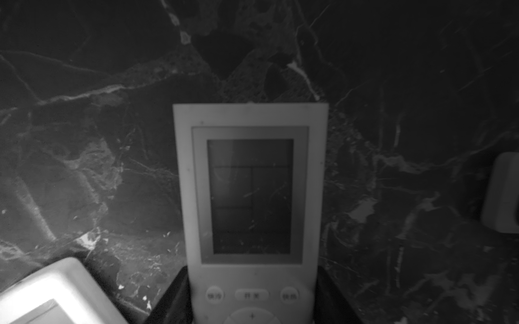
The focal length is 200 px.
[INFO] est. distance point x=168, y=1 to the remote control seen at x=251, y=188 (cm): 10.3
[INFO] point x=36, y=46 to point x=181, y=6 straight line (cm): 7.2
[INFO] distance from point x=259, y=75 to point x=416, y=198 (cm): 13.6
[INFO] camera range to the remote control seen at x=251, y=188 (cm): 7.1
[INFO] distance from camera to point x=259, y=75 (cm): 11.5
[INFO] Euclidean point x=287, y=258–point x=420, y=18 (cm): 15.7
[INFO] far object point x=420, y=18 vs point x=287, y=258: point x=420, y=18
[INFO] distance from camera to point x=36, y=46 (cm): 9.7
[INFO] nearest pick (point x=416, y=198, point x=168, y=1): point x=168, y=1
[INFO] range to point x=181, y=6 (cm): 10.5
